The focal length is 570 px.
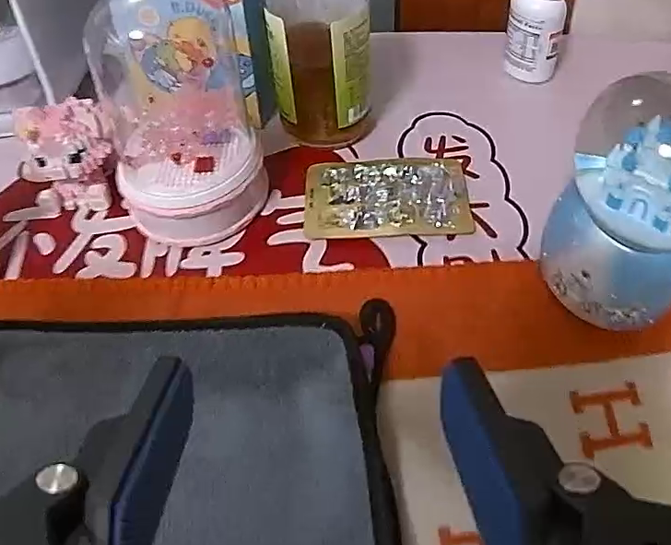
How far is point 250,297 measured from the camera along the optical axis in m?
0.354

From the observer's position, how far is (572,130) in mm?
442

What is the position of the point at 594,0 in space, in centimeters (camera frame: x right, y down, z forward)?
(28.5, -28.7, 51.3)

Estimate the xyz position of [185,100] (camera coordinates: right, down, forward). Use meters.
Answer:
(-0.095, -0.108, 0.336)

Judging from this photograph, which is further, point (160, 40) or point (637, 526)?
point (160, 40)

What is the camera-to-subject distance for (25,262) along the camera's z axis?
0.377 metres

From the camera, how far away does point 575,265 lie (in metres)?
0.304

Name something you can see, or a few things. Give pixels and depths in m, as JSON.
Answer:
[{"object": "blister pack", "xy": [388, 196], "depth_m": 0.395}, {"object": "blue snow globe", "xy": [628, 224], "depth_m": 0.280}, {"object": "pink domed ornament", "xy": [190, 141], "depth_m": 0.354}, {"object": "bottle", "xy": [314, 30], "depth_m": 0.348}]

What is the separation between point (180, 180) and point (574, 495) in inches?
12.76

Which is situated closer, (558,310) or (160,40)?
(160,40)

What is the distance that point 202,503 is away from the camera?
0.265 m

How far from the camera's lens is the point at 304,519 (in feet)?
0.844

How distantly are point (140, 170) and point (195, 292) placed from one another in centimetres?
9.2

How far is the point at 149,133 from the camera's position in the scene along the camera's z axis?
345 mm

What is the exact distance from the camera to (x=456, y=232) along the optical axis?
0.375 meters

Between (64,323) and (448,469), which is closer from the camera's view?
(448,469)

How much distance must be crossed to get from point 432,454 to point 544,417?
0.068 meters

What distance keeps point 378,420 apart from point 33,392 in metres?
0.205
